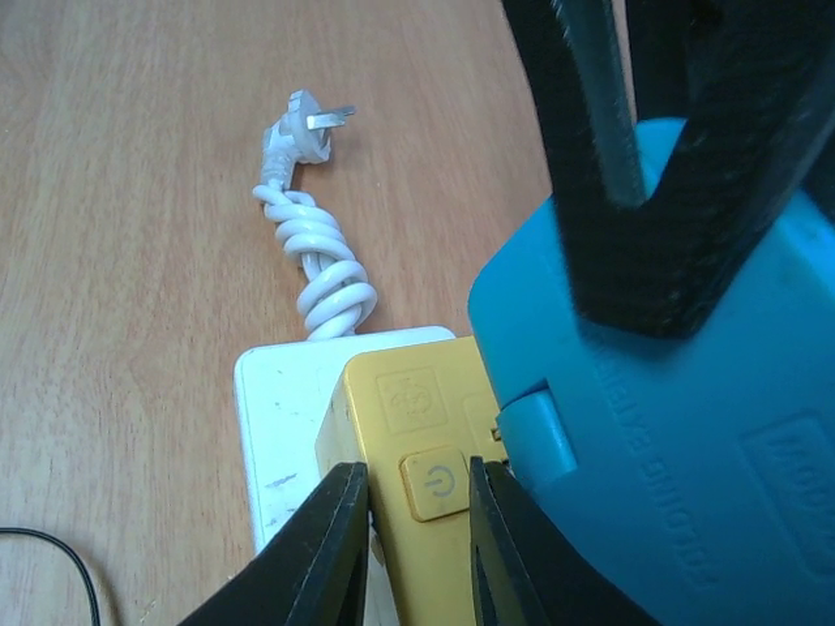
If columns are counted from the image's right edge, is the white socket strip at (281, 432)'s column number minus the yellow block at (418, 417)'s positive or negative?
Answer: Positive.
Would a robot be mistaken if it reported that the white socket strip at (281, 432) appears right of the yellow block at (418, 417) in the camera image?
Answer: Yes.
